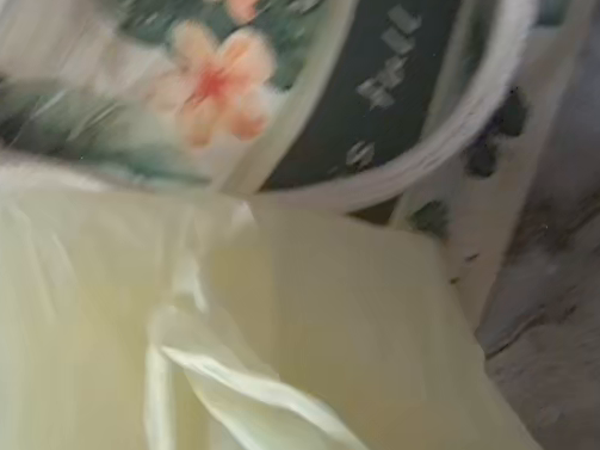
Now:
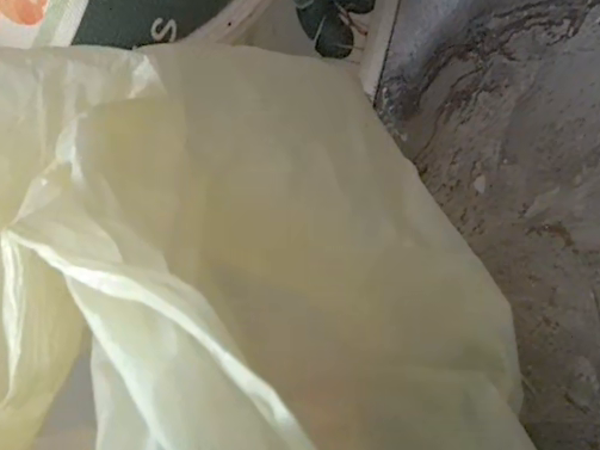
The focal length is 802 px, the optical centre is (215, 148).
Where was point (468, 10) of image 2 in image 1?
out of view
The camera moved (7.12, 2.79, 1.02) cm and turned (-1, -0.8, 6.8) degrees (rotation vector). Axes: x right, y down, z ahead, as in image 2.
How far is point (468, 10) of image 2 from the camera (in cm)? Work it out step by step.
In image 1: out of view, so can't triangulate
Estimated depth ~ 29.9 cm
